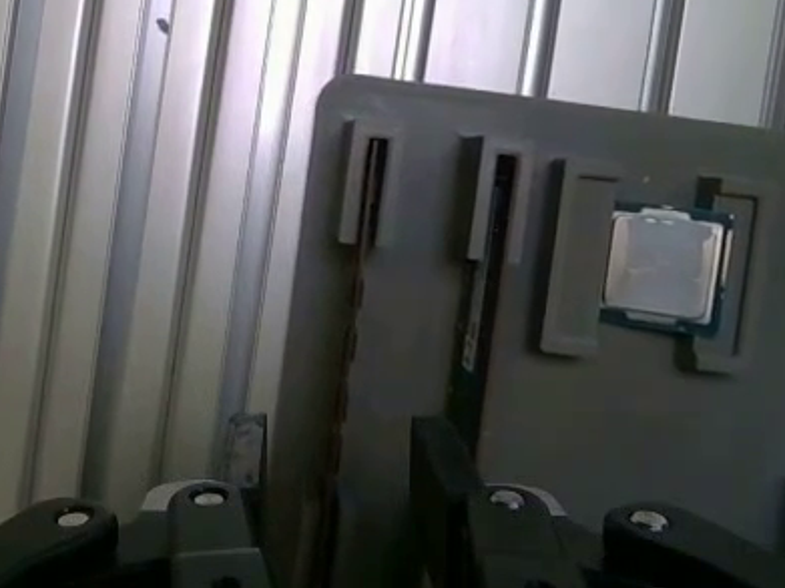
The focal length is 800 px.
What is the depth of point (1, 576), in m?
0.089
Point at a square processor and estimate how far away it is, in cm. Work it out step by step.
Location: (669, 255)
Opposite edges: (659, 328), (674, 209)
Apparent size = √((674 − 659)² + (328 − 209)²) = 120 px
True size ≈ 3.6 cm
Depth = focal length × true size / apparent size = 800 × 3.6 / 120 = 24.0 cm
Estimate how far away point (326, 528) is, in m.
0.228
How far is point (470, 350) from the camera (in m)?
0.234
